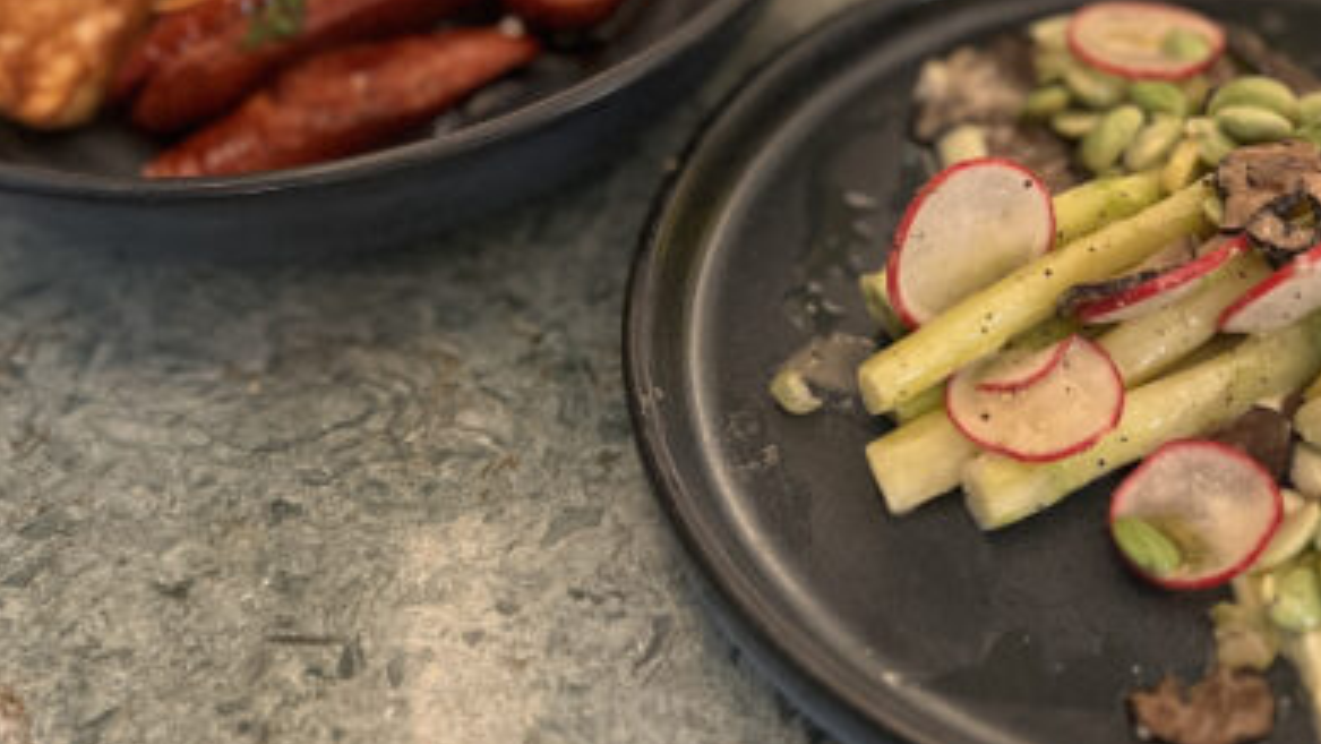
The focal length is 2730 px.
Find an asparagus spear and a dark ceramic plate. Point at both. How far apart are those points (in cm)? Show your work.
Asparagus spear: at (1023, 297), depth ≈ 47.9 cm
Dark ceramic plate: at (1054, 606), depth ≈ 44.9 cm
Gap in the image plane ≈ 4.8 cm
Depth gap = 47.9 - 44.9 = 3.0 cm
Total distance = √(gap in the image plane² + depth gap²) = √(4.8² + 3.0²) = 5.7 cm
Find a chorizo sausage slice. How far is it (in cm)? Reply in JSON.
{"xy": [348, 103], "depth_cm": 52.0}
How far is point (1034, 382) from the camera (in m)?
0.47
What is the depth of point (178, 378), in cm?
51.1
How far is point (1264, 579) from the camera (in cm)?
44.7
